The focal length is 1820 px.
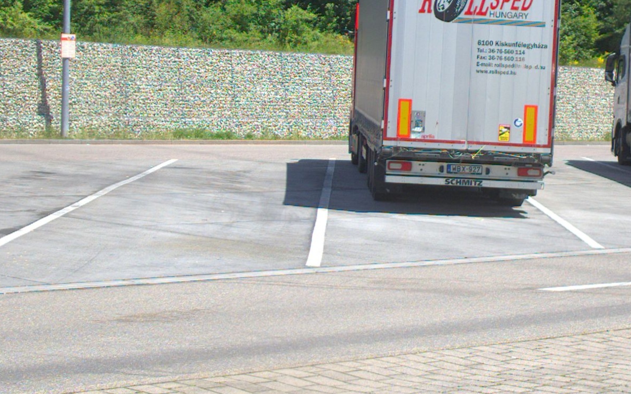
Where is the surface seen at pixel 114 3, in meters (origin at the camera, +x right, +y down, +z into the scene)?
(-5.78, -5.52, 52.34)

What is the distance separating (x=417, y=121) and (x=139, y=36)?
2635cm

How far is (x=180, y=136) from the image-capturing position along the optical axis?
49724 mm

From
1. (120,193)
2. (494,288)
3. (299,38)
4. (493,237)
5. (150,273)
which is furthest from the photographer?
(299,38)

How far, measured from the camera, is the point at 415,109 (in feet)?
86.8

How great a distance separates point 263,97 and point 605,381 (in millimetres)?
43986

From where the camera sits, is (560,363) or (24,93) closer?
(560,363)

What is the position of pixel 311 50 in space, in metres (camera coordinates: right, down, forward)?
(-0.13, -4.59, 57.01)

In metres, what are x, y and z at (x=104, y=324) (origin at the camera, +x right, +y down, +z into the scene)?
(-1.54, 0.92, 13.32)

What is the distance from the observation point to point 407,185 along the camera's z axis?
29036 mm

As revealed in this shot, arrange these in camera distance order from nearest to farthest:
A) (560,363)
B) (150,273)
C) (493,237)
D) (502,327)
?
1. (560,363)
2. (502,327)
3. (150,273)
4. (493,237)

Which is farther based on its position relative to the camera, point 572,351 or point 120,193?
point 120,193

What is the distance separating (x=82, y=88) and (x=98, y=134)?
1.28m

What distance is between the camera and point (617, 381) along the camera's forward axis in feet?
32.2

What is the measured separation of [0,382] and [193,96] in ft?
137

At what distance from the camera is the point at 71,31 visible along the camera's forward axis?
51.5 meters

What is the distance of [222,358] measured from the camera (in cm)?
1129

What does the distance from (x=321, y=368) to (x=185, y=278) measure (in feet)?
25.6

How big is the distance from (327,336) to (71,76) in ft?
122

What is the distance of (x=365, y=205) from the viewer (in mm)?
27898

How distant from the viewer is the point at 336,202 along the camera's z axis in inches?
1119

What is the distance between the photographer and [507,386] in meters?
9.55

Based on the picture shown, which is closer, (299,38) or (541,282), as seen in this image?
(541,282)
